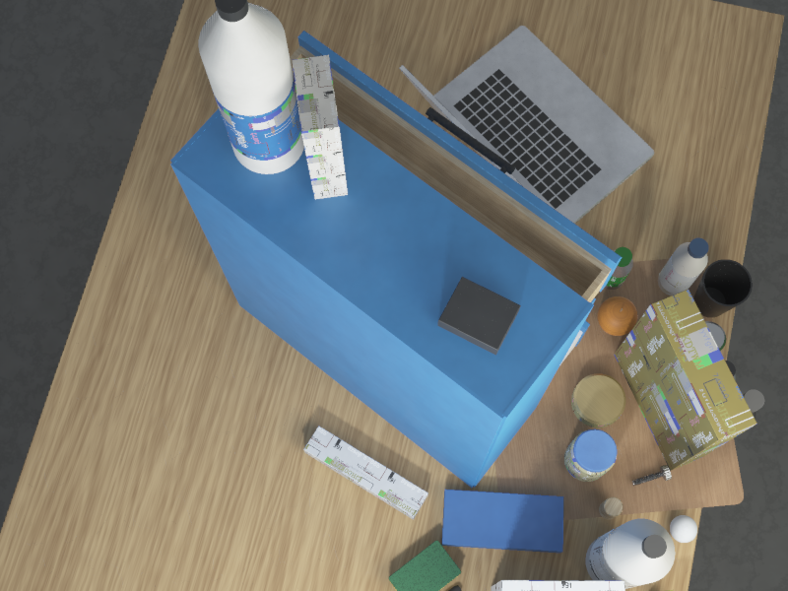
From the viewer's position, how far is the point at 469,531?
1.766 meters

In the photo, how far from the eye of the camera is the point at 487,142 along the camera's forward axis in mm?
1982

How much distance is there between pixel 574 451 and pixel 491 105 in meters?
0.648

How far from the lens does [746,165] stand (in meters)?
1.978

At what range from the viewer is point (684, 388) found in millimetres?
1598

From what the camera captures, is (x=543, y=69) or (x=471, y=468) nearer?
(x=471, y=468)

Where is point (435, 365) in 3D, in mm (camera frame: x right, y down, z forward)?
(47, 79, 1268)

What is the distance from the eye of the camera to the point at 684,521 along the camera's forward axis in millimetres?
1758

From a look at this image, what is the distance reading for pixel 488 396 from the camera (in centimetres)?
125.7

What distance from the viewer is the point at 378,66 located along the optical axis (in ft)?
6.698

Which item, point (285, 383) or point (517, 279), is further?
point (285, 383)

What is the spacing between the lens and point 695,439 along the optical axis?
64.33 inches

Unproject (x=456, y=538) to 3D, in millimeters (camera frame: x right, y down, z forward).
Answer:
(98, 381, 1763)

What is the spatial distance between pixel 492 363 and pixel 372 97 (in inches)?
14.75

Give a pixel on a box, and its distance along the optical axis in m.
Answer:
[682,381], 1.595 m

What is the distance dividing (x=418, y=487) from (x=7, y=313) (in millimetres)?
1430

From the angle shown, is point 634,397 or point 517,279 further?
point 634,397

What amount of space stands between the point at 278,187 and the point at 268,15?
26.5 centimetres
